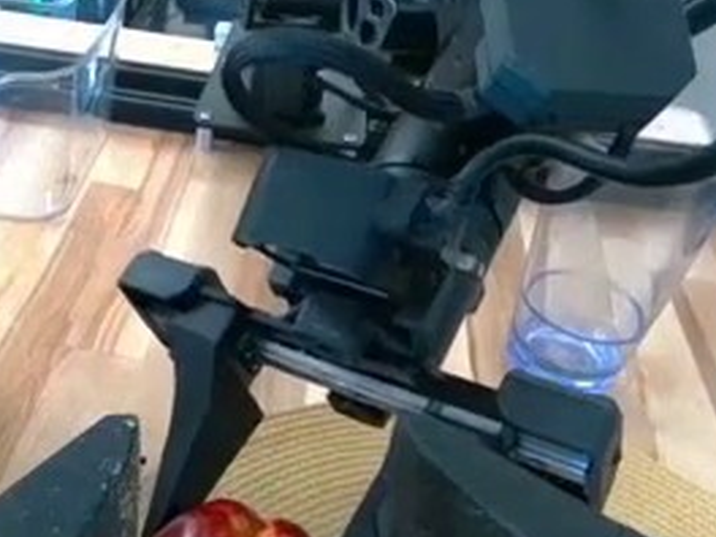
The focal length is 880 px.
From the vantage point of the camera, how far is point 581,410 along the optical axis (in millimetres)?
273

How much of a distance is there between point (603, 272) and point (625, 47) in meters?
0.209

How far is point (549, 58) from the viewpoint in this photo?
265 millimetres

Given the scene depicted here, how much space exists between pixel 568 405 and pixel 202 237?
34.3cm

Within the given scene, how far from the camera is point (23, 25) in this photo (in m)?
0.741

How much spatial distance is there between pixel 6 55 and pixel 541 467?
593 mm

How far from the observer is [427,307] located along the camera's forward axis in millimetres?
291

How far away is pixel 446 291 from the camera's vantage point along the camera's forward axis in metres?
0.292

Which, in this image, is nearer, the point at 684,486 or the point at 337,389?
the point at 337,389

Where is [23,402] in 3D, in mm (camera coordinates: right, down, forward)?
(-168, 68, 420)

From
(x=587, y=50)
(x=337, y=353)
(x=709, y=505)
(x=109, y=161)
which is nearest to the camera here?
(x=587, y=50)

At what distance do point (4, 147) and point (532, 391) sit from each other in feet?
1.291

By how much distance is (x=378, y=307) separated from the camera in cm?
29.6

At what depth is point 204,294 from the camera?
320mm

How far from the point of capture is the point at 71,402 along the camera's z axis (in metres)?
0.427

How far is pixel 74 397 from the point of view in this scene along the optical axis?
1.413 feet

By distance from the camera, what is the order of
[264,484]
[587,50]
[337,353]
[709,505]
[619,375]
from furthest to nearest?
[619,375]
[709,505]
[264,484]
[337,353]
[587,50]

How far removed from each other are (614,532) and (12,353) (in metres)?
0.423

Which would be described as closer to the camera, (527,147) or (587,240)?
(527,147)

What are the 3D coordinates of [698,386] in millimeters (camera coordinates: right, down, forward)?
(189, 68, 536)

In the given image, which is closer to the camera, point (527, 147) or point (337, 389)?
point (527, 147)

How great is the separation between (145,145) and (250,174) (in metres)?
0.087

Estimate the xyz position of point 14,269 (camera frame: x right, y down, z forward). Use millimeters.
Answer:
(-206, 0, 503)
